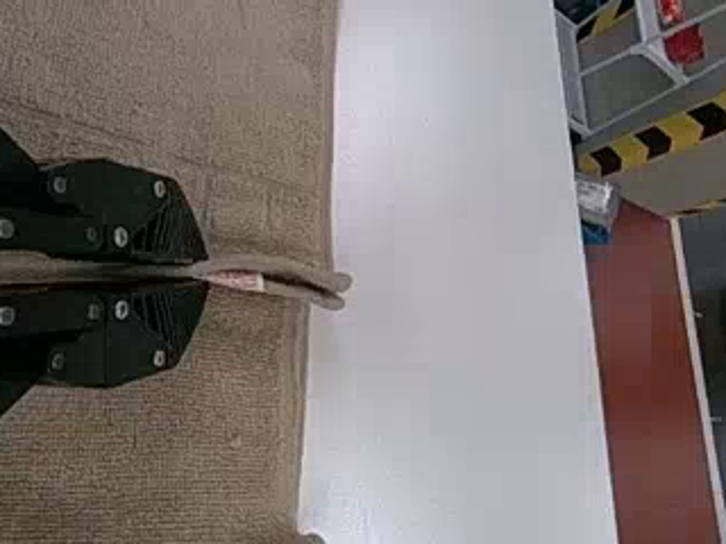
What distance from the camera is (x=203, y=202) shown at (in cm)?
22.6

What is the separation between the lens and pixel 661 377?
2.226 meters

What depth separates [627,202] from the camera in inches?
93.20

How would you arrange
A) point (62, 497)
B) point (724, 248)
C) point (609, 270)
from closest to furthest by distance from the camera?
point (62, 497)
point (609, 270)
point (724, 248)

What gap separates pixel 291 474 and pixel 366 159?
0.175 meters

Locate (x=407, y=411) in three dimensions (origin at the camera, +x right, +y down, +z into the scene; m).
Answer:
(0.024, 0.076, 0.267)

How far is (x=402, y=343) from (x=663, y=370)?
2.441 meters

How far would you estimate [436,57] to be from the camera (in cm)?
35.0

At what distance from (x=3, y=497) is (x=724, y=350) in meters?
3.337

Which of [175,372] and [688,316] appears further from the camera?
[688,316]

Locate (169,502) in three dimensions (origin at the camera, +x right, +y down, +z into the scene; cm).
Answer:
(-7.6, 9.0, 19.3)

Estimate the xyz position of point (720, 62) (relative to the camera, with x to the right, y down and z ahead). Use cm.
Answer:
(119.0, -69.9, 159.8)

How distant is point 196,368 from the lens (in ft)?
0.683

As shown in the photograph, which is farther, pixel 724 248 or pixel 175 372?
pixel 724 248

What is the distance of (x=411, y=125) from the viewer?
1.050 feet

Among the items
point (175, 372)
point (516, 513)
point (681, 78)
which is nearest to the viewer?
point (175, 372)

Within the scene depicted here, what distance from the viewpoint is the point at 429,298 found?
29.5 cm

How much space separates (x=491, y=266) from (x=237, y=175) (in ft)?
0.592

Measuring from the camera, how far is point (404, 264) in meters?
0.290

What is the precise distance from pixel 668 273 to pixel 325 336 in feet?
8.974

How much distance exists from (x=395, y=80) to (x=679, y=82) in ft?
5.960

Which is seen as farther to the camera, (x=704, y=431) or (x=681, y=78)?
(x=704, y=431)

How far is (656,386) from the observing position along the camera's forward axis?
2179 mm
